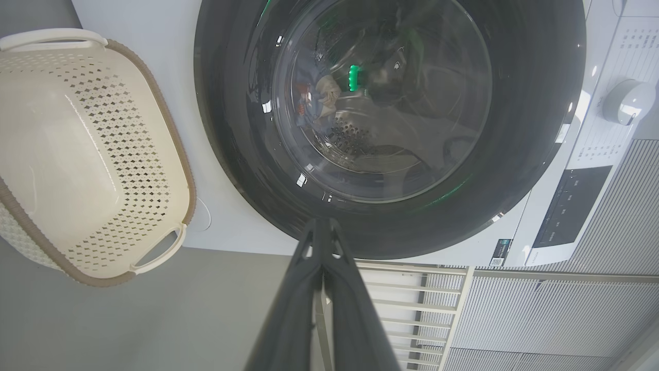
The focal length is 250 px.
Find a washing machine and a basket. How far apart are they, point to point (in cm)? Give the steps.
Washing machine: at (426, 120), depth: about 34.0 cm
Basket: at (97, 186), depth: about 40.6 cm
Offset across the image: about 53.0 cm
Depth offset = 40.6 - 34.0 = 6.6 cm
Straight-line distance = sqrt(offset across the image^2 + depth offset^2) = sqrt(53.0^2 + 6.6^2) = 53.4 cm
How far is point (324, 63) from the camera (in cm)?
34.1
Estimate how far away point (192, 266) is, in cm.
60.4
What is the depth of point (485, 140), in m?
0.32
